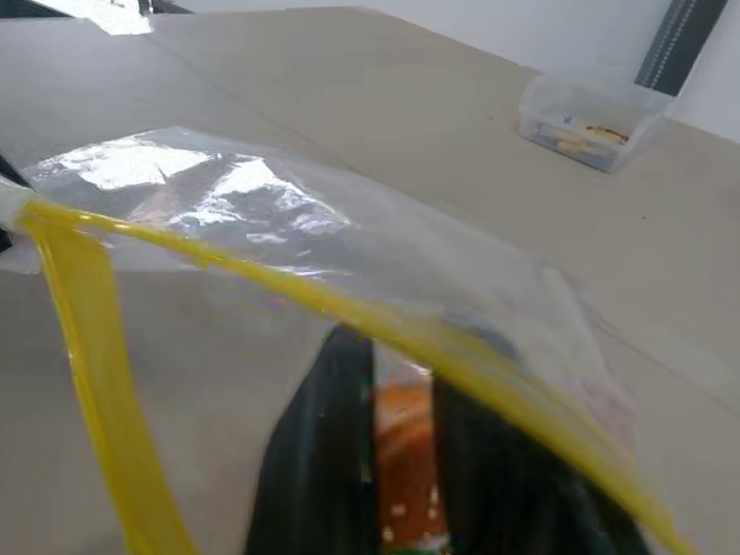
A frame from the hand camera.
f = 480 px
Of the surface at (105, 54) and the surface at (694, 330), the one in front from the camera's view is the surface at (694, 330).
The z-distance from the camera to the surface at (603, 278) is 26.7 cm.
The surface at (440, 483) appears at a camera distance of 7.1 cm.
The surface at (666, 18) has a depth from the camera of 67.5 cm.
The z-distance from the camera to the surface at (622, 374) is 21.1 cm.
The distance separating the surface at (105, 54) and the surface at (440, 483) is roughly 52.4 cm.
The distance from the camera to the surface at (678, 386) is 21.2 cm.
